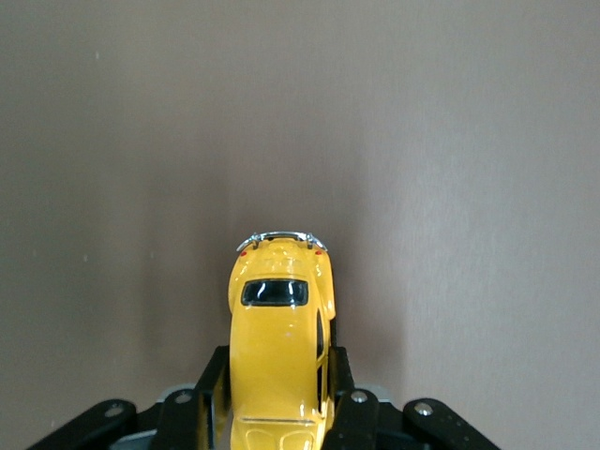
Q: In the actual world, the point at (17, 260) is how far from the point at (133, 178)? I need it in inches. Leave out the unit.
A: 3.0
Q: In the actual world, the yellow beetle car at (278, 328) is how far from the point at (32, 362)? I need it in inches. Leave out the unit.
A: 5.6
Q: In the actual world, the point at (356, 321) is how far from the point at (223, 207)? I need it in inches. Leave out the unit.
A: 3.2
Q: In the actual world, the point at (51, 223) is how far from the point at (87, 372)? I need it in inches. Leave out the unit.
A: 3.1
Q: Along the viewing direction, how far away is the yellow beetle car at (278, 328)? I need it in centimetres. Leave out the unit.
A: 13.8
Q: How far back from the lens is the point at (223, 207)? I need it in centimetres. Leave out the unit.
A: 17.3
